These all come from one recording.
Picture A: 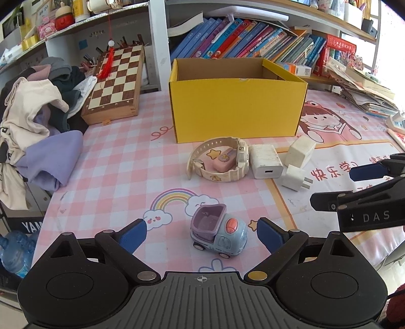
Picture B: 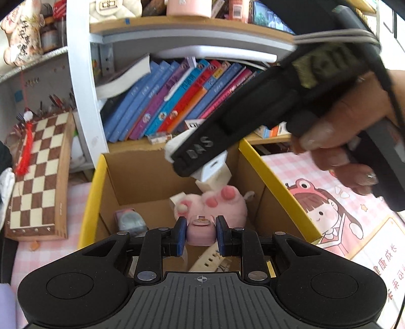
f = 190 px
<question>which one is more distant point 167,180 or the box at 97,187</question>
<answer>Point 167,180.</answer>
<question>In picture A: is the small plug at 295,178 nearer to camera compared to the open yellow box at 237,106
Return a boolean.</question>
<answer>True</answer>
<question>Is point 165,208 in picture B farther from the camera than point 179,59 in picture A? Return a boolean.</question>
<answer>False</answer>
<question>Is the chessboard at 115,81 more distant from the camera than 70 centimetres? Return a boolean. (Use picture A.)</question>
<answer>False</answer>
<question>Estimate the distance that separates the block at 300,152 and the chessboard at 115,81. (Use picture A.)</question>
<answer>Approx. 46 centimetres.</answer>
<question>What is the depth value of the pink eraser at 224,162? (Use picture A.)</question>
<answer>Approx. 28 centimetres.</answer>
